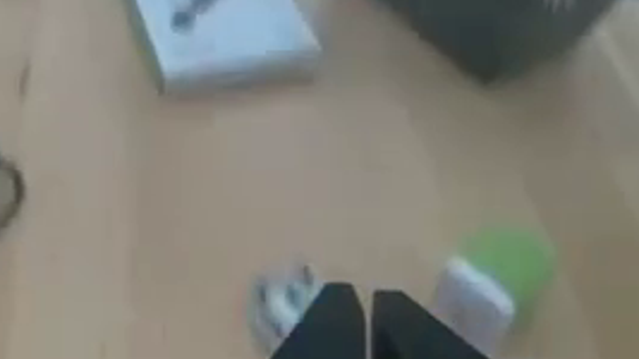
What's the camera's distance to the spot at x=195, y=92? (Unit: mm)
I'd say 394 mm.
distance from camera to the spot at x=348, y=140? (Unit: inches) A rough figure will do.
That's 15 in.
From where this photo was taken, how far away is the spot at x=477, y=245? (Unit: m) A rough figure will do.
Estimated at 0.32 m.
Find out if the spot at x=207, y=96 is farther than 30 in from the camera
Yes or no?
No.
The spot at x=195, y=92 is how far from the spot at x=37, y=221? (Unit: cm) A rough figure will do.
roughly 11 cm
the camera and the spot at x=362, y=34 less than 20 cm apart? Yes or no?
No.
